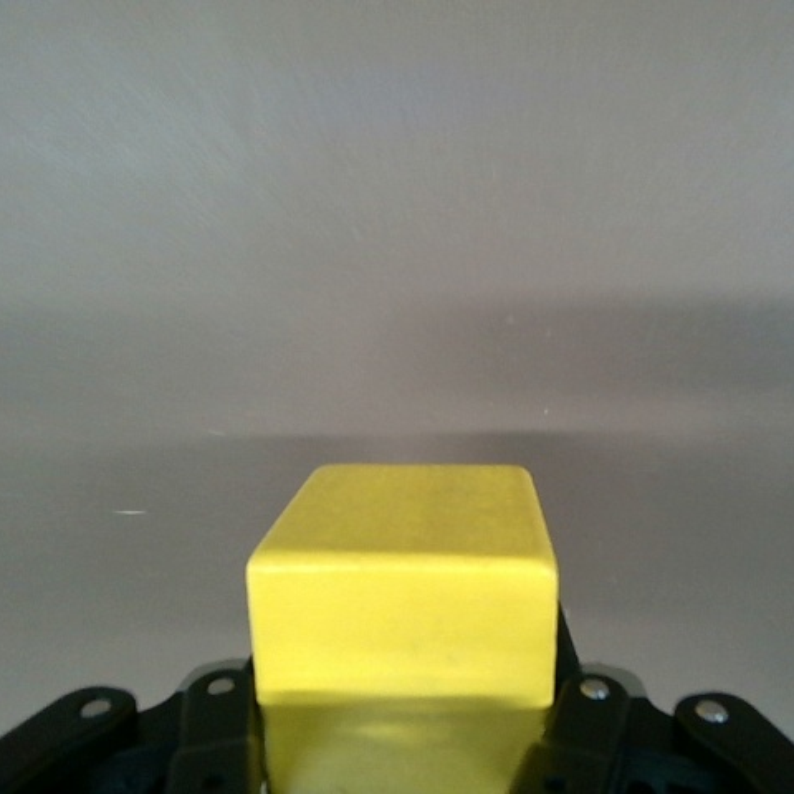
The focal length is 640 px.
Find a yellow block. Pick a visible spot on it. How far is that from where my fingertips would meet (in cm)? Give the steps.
Where the fingertips would meet: pixel (428, 632), depth ≈ 16.4 cm
Yellow block: pixel (402, 583), depth ≈ 10.3 cm
Ahead = object depth − fingertip depth = 10.3 − 16.4 = -6.1 cm
Right of the fingertips ≈ 0.0 cm
Down from the fingertips ≈ -3.0 cm
Total distance = √(ahead² + right² + down²) = √((-6.1)² + 0.0² + (-3.0)²) = 6.8 cm
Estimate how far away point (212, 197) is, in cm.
19.1
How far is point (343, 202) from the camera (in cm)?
19.3
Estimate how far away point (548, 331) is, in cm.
20.5
